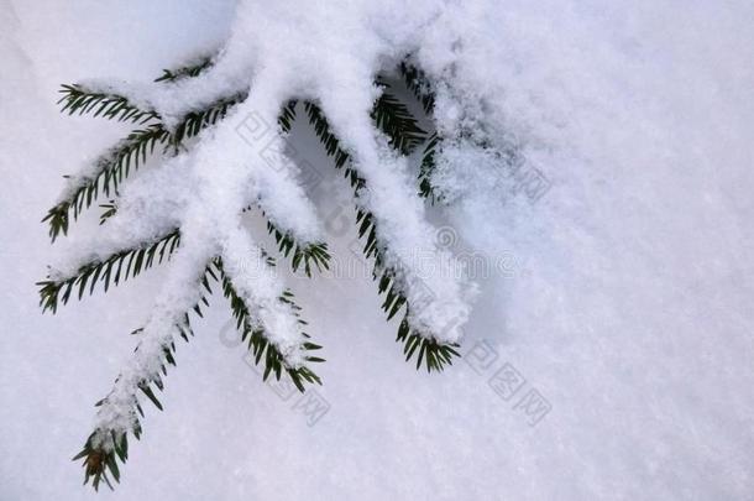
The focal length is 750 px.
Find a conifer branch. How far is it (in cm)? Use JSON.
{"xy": [382, 271], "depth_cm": 38.1}
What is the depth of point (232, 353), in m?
0.43
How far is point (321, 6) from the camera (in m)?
0.40
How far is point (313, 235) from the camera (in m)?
0.38
